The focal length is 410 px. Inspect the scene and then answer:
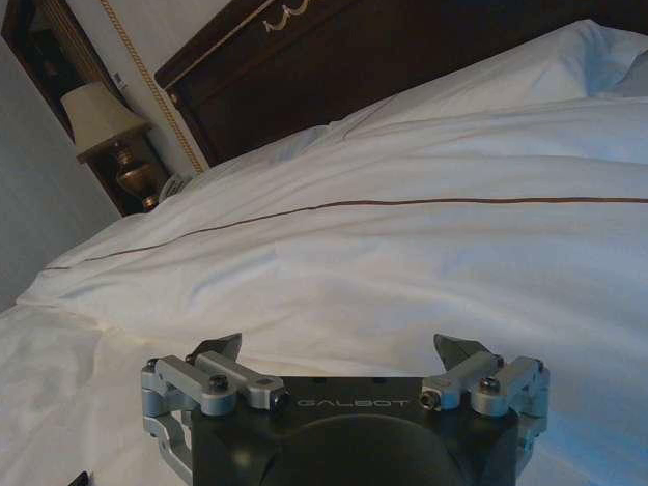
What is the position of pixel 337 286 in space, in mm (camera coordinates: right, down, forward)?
(11, 36, 337)

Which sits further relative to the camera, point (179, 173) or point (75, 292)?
point (179, 173)

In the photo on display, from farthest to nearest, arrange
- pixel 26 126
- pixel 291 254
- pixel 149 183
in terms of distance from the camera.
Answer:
1. pixel 26 126
2. pixel 149 183
3. pixel 291 254

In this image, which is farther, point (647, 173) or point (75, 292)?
point (75, 292)

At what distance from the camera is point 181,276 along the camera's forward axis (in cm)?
48.0

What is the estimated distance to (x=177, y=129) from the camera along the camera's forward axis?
7.051 feet

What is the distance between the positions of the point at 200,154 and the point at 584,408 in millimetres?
2170

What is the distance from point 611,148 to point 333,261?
0.243 metres

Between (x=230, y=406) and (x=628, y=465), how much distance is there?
0.186 metres

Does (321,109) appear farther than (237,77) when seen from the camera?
No

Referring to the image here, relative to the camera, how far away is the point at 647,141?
32.1 cm

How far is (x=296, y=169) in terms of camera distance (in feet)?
1.754

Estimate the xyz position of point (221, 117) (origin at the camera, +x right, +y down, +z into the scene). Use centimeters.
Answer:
(-47.4, -57.8, 186.6)

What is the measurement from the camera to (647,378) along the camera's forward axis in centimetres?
19.8

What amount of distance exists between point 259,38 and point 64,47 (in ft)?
5.462

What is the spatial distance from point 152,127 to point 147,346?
2.112 metres

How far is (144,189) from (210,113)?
705 millimetres

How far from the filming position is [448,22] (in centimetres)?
108.7

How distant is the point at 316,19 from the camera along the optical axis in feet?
4.300

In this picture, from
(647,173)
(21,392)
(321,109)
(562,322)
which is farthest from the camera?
(321,109)

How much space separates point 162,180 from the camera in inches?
93.40

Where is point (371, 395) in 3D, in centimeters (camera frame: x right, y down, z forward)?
(1.5, 4.7, 12.3)

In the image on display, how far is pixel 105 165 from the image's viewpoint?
319.0cm
